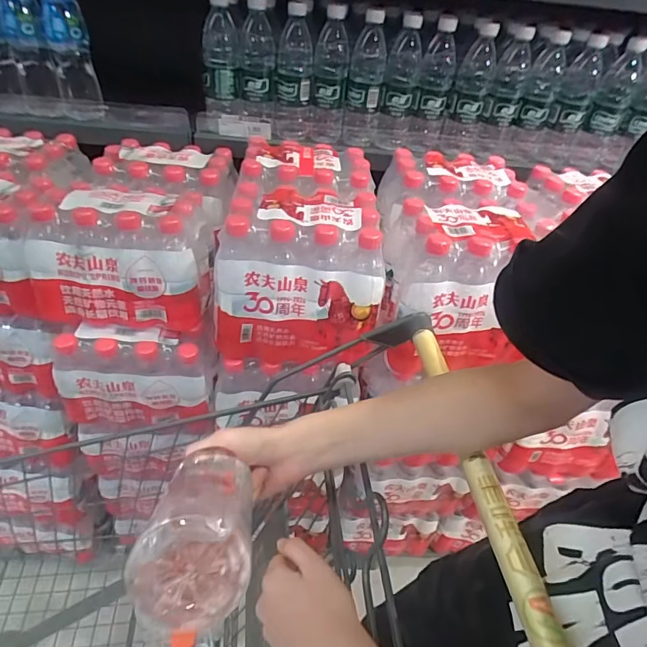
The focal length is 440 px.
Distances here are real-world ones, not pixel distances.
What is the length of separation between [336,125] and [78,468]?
0.91 metres

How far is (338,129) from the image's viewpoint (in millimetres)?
906

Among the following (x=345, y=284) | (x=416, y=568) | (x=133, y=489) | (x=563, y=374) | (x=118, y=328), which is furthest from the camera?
(x=416, y=568)

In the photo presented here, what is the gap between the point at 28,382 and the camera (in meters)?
0.80

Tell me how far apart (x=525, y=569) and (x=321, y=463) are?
184 mm

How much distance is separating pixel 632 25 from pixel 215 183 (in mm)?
1021

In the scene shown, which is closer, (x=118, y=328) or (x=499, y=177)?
(x=118, y=328)

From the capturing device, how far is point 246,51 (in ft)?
2.65

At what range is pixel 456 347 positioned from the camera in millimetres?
677

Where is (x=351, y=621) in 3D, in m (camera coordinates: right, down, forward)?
(0.020, 0.217, 0.324)

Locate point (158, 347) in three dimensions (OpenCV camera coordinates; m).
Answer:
(-0.255, 0.036, 0.686)

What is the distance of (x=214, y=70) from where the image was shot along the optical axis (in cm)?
80.0

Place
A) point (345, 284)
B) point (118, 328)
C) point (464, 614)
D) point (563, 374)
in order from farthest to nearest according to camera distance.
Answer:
point (118, 328) > point (345, 284) > point (464, 614) > point (563, 374)

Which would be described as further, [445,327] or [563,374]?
[445,327]

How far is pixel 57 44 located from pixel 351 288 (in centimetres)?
67.9

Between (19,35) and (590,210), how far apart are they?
0.94m

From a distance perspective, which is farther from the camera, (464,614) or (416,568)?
(416,568)

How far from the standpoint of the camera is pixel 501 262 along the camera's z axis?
0.64 m

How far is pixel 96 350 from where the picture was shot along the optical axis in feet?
2.23

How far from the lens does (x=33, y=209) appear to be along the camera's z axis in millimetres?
616

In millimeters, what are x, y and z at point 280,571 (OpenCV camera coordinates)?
(-36, 206, 371)

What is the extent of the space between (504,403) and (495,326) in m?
0.30

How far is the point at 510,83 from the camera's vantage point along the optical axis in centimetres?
85.4
